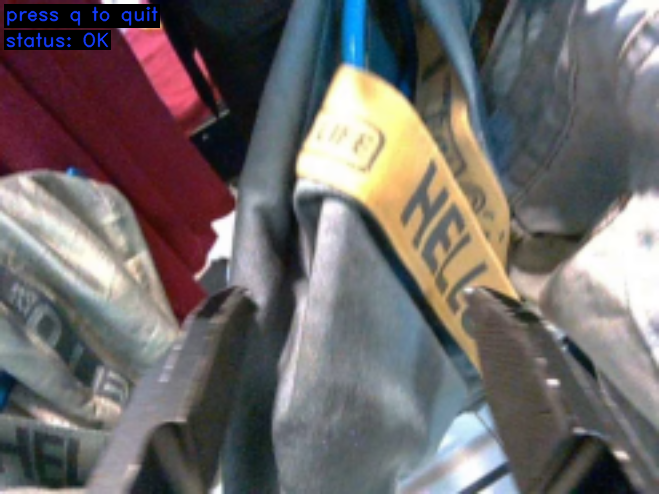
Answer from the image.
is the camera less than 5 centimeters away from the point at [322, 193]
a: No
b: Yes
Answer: a
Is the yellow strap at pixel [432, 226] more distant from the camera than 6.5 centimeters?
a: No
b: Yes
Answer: b
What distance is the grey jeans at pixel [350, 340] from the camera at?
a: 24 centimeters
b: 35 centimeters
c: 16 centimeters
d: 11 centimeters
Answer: d
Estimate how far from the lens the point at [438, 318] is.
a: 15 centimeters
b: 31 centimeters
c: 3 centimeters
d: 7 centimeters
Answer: a
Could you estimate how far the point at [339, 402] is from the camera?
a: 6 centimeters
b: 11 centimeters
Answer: b
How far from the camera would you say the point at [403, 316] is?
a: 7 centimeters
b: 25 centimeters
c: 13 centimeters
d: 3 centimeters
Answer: c
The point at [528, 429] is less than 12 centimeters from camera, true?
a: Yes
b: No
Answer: a
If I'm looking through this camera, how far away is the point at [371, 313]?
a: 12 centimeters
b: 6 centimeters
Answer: a
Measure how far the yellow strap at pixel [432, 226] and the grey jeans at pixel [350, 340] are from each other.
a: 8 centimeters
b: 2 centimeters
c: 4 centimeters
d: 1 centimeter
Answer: c
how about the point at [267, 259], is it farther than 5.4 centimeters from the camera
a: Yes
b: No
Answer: a
